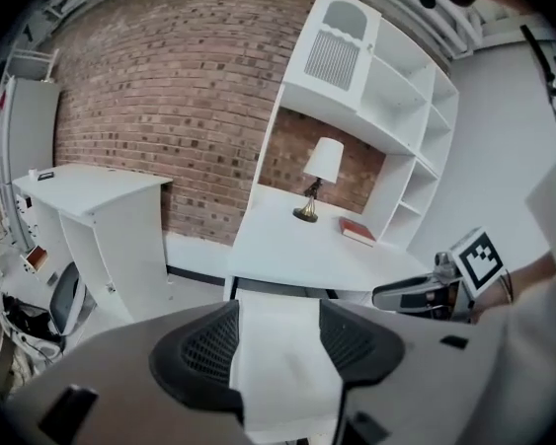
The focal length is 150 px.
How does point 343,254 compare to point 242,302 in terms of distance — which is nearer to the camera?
point 242,302

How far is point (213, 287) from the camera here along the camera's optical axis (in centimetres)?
111.1

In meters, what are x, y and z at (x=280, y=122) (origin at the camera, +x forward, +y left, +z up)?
(0.739, -0.015, 0.551)

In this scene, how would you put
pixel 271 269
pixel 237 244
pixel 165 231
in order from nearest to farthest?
pixel 271 269, pixel 237 244, pixel 165 231

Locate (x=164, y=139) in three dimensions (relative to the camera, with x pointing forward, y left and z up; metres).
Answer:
(0.709, 0.681, 0.501)

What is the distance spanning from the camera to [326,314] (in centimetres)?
8.5

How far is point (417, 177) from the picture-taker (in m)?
0.76

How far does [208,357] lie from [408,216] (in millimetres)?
1172

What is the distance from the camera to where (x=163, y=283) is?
0.94 meters

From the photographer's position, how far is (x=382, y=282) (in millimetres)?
385

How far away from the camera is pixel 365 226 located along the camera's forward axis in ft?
2.79

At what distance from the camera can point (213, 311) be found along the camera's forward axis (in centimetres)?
7.2

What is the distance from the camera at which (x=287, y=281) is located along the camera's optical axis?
30.2cm

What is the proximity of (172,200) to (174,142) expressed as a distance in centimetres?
36.6

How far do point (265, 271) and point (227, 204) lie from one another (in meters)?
0.70

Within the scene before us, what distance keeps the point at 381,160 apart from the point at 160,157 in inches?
56.13

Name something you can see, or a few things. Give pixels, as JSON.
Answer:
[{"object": "brick wall", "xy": [154, 105]}]

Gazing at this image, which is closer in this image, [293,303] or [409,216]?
[293,303]
